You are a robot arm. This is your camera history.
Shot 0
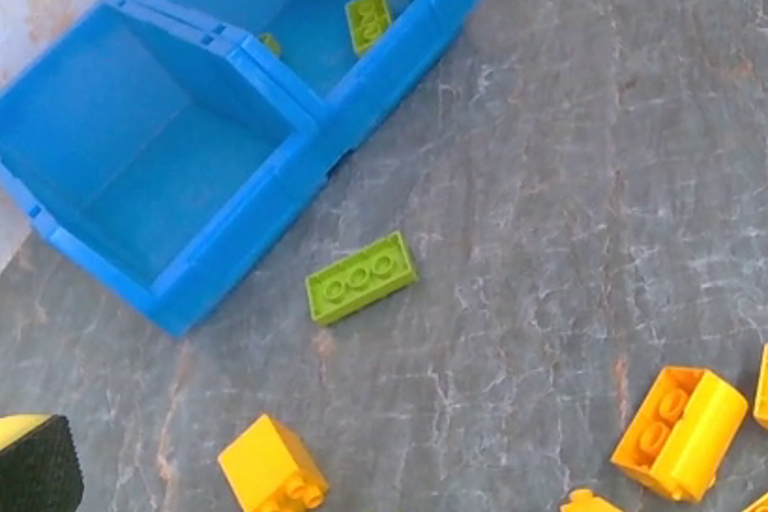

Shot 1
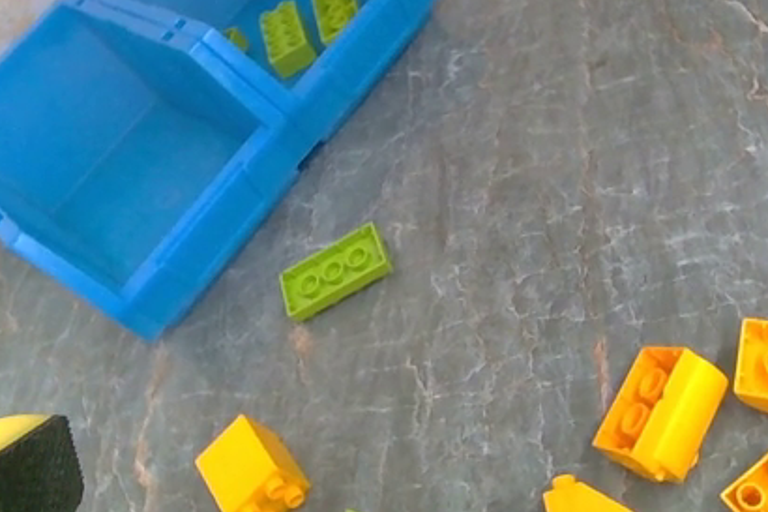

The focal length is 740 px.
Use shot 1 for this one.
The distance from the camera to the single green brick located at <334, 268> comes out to 42.0 cm.
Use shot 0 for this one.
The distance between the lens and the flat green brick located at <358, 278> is 42.8 cm.
